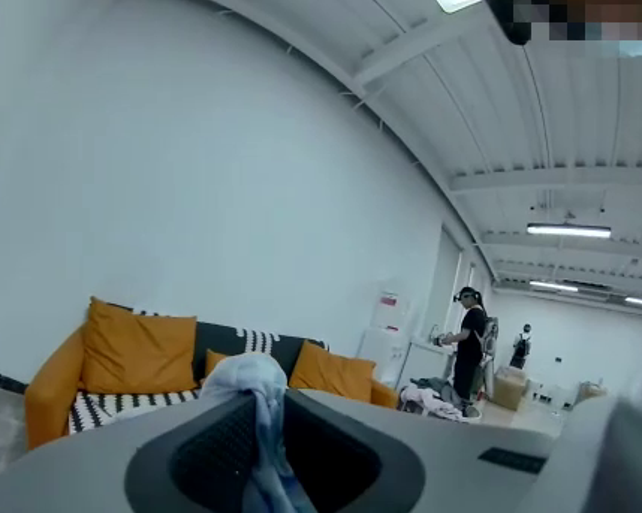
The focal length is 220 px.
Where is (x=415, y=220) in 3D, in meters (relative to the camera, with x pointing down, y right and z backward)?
(-0.412, 1.072, -2.578)

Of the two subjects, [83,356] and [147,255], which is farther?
[147,255]

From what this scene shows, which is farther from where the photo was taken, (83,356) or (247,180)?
(247,180)

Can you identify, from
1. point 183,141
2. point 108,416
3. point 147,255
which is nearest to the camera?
point 108,416

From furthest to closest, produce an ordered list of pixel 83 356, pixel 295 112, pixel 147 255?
1. pixel 295 112
2. pixel 147 255
3. pixel 83 356

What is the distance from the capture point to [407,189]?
2469 millimetres

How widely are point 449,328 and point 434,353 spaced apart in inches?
66.83

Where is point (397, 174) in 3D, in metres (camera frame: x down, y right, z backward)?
(-0.850, 0.803, -2.332)

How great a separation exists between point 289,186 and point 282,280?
2.035ft

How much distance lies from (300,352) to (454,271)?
3398 millimetres

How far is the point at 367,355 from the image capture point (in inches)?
76.70

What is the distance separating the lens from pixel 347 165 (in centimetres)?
182.7

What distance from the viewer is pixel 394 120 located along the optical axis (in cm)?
209.2

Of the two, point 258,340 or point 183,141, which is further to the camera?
point 258,340

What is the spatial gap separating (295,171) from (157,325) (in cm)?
124.3

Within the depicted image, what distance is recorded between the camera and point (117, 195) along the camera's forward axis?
79.3 cm

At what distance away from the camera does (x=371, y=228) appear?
203.4 centimetres

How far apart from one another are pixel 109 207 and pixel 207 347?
2.849 ft

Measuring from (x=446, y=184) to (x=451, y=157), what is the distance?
36.0 cm

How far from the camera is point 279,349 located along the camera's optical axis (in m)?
1.347

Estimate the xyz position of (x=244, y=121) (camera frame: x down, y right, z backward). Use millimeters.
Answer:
(-839, -429, -1238)

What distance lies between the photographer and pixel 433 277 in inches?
118.41

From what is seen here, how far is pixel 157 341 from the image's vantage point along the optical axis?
0.744 meters
